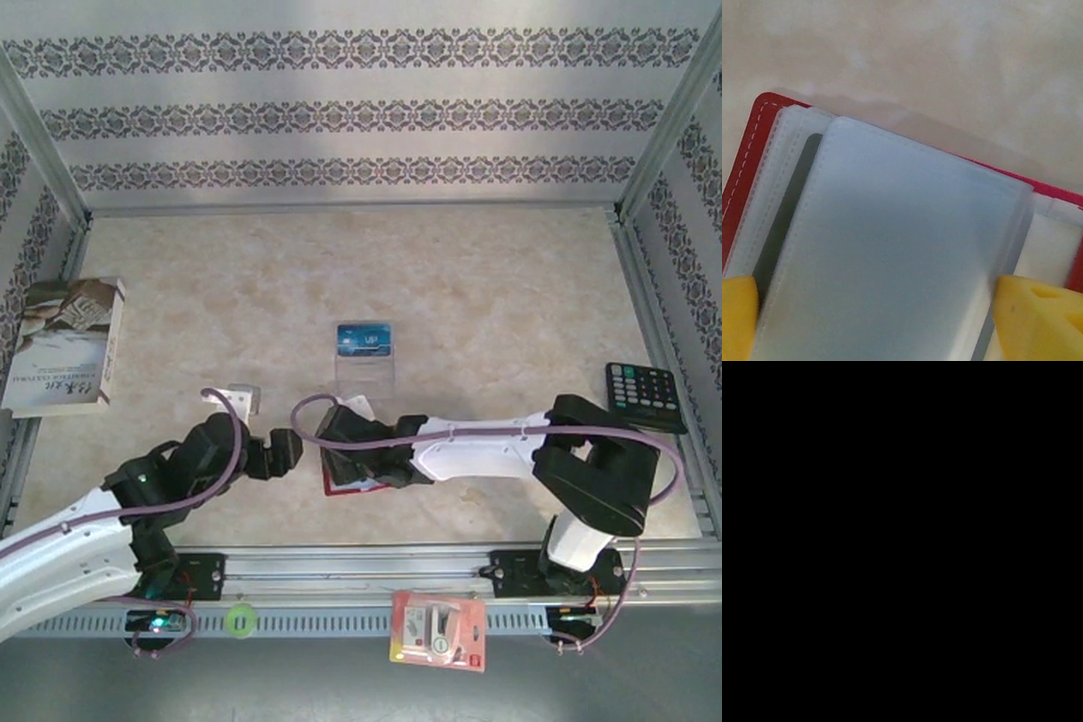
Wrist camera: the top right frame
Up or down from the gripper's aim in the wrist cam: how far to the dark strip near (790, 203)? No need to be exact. 2 cm up
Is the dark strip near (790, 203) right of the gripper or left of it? left
